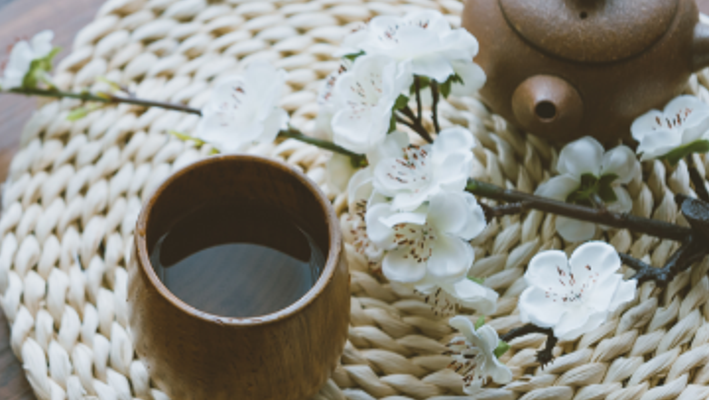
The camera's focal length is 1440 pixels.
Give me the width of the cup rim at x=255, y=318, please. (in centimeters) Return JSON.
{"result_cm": 7.1}
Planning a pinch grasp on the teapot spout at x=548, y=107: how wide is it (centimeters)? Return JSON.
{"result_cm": 2.7}
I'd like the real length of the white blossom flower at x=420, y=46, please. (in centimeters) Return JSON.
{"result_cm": 4.8}
